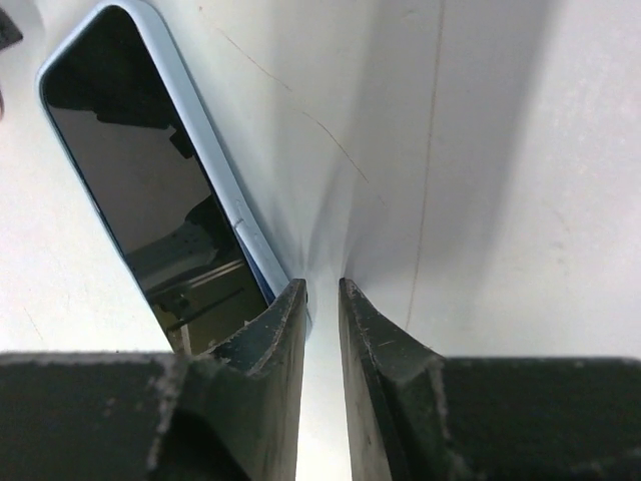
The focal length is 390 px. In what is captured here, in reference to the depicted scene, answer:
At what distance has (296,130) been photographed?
13.5cm

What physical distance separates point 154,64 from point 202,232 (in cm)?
6.4

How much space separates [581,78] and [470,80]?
27 millimetres

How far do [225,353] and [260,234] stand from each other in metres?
0.08

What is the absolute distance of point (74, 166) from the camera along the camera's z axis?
17.4 centimetres

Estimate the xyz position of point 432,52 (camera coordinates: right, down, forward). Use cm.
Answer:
(3.0, -5.3, 10.9)

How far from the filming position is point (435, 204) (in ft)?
0.41

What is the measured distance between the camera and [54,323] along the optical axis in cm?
26.3

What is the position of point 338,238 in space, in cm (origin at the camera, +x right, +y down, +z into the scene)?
(0.5, -0.2, 14.5)

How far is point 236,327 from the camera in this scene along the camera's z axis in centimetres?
17.1

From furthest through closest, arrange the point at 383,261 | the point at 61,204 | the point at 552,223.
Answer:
the point at 61,204 → the point at 383,261 → the point at 552,223

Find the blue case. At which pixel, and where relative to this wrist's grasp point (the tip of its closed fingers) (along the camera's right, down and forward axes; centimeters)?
[244, 232], offset (-2.9, -2.1, -0.1)

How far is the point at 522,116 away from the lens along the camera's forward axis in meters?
0.11

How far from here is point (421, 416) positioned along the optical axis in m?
0.04

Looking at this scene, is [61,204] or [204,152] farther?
[61,204]

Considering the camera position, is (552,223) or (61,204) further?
(61,204)

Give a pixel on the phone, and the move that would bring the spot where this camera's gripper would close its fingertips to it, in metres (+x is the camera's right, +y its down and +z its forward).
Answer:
(141, 150), offset (-0.072, -0.054, 0.006)

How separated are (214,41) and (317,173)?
5.8 centimetres

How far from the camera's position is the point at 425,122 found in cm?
11.7
